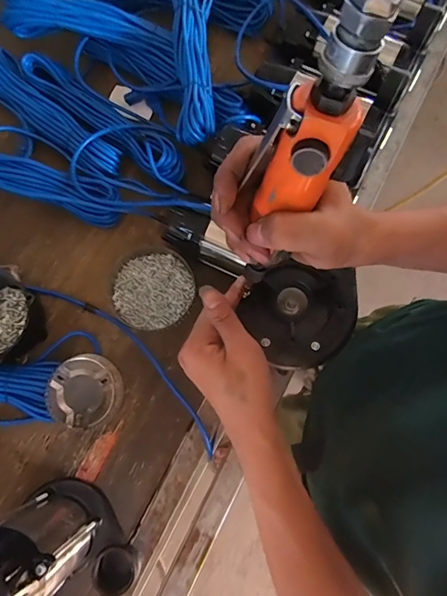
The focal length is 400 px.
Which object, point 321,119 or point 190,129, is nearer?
point 321,119

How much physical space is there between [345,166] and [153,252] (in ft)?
1.561

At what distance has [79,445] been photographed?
0.618m

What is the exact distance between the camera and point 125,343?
2.136ft

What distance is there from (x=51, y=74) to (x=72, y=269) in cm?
35.9

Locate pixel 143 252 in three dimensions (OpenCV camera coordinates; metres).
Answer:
(-0.132, -0.074, 0.663)

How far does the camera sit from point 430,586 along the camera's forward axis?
11.26 inches

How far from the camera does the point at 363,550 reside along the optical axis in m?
0.399

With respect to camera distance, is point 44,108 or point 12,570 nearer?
point 12,570

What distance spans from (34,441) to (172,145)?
20.36 inches

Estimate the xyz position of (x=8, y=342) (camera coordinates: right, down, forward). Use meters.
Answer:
(-0.330, 0.068, 0.620)

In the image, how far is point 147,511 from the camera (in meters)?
0.597

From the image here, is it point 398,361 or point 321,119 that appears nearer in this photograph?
point 321,119

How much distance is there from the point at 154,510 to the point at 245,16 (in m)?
0.869

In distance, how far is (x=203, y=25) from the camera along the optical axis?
701 millimetres

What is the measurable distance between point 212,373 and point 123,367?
0.336m

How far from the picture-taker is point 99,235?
0.696 m

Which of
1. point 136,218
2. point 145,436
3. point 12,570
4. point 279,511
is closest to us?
point 279,511

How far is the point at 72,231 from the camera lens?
0.697 m

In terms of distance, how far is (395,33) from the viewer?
2.175ft

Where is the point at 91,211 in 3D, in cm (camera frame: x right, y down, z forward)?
(-20.9, -13.7, 64.2)

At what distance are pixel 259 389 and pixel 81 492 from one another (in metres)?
0.349

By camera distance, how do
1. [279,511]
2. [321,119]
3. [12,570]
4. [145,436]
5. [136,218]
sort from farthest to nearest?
1. [136,218]
2. [145,436]
3. [12,570]
4. [279,511]
5. [321,119]
